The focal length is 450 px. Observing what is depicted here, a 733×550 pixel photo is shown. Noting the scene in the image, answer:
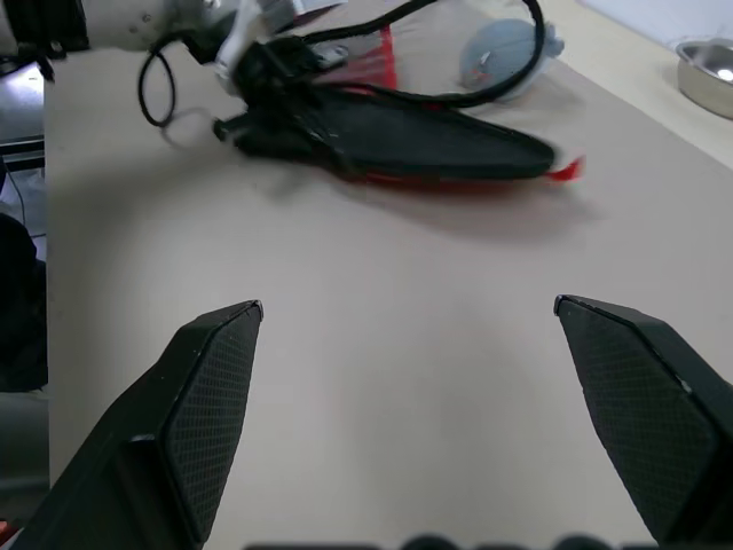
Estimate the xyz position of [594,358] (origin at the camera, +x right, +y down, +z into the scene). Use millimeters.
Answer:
(46, 16, 89)

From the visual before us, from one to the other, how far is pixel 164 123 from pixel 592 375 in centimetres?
41.3

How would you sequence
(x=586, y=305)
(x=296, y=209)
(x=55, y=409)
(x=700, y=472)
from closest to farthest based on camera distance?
(x=700, y=472) → (x=586, y=305) → (x=55, y=409) → (x=296, y=209)

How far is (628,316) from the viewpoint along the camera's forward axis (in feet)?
0.26

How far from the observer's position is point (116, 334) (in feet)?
0.89

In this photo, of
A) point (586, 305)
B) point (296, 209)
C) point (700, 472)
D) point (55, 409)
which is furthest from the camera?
point (296, 209)

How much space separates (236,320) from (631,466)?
0.245ft

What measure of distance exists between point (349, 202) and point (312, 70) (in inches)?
4.25

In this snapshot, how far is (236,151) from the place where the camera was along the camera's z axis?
381mm

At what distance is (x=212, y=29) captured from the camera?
330mm

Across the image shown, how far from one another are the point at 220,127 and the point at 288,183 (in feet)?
0.25

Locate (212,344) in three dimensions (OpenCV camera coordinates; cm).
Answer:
(-2.4, 1.1, 7.5)

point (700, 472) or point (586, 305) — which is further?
point (586, 305)

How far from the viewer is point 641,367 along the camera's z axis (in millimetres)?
72

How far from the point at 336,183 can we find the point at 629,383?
0.31 m

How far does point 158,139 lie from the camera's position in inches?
15.34

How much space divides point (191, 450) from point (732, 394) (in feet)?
0.25

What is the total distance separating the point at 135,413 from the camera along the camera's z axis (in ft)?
0.20

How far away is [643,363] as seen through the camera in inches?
2.83

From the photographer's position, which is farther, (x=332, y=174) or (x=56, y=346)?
(x=332, y=174)

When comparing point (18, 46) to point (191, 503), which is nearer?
point (191, 503)

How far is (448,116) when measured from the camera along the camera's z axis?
1.304 ft

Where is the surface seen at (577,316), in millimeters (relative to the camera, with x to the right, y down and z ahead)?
(47, 9, 97)
